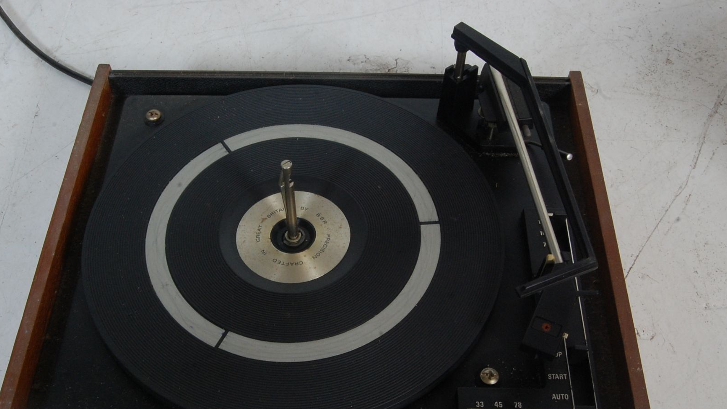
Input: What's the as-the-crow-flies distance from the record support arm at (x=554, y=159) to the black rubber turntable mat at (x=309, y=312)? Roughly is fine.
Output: 173 mm
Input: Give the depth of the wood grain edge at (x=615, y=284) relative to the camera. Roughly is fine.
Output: 742 mm
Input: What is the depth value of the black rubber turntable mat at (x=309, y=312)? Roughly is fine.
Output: 710 mm
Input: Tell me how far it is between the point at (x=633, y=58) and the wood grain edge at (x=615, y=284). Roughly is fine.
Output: 290 mm
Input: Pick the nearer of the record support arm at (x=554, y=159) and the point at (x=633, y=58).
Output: The record support arm at (x=554, y=159)
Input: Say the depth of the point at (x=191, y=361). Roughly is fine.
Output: 696 mm
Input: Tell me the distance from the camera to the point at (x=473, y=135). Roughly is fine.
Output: 796 mm
